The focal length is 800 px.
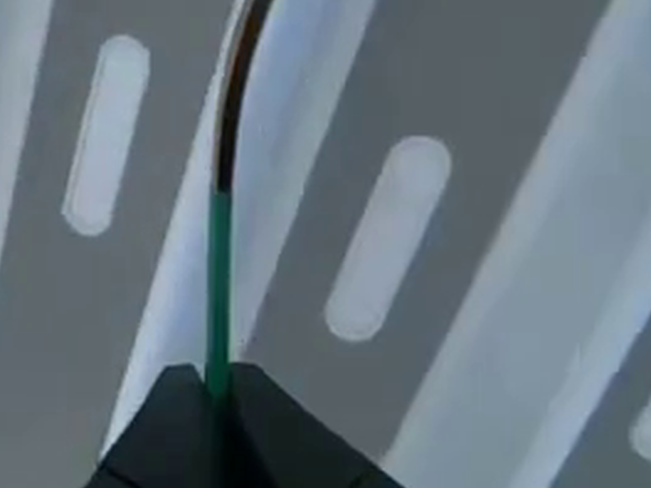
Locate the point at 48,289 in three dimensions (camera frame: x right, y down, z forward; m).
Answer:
(-0.063, 0.010, 0.175)

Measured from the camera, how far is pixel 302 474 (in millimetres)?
74

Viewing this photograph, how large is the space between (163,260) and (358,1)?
0.211ft

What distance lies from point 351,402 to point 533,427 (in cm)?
3.6

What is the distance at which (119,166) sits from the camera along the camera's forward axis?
163 mm

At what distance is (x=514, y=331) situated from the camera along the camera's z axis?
16.6 centimetres

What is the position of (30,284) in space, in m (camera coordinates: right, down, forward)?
(-0.067, 0.009, 0.175)

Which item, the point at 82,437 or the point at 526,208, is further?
the point at 82,437

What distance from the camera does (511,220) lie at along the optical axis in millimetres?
159

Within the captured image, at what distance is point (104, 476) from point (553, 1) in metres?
0.114

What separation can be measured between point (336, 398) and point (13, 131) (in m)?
0.090

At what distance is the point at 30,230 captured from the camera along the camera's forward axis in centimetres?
17.1

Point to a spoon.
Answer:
(230, 114)

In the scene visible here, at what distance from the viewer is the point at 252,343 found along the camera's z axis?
0.568 ft

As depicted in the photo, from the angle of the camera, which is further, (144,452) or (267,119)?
(267,119)

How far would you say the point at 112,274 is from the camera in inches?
6.75

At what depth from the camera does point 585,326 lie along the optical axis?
16.4cm

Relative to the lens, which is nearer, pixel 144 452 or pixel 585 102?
pixel 144 452
